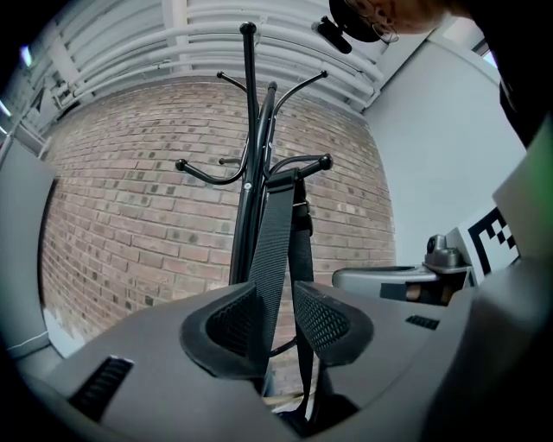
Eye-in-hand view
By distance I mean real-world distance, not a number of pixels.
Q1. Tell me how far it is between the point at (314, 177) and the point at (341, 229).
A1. About 0.292 m.

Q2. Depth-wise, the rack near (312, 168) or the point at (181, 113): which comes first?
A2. The rack near (312, 168) is closer to the camera.

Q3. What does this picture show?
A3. It shows a black coat rack with curved arms in front of a brick wall, with a black strap hanging down and gray gripper parts in the foreground.

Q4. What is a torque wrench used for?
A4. Tightening bolts to a set torque

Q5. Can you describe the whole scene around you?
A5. A black stand with ball-tipped curved hooks rises in front of a brick wall, and a black strap hangs in the middle near the gripper's dark textured pads. White pipes or beams run along the ceiling, and a plain pale wall is on the right. Part of a person's face with glasses is at the top right, above a black-and-white marker lower down.

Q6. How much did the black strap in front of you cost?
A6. I can't tell the strap's price from the photo.

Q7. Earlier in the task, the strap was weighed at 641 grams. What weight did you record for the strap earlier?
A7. The strap was recorded at 641 grams.

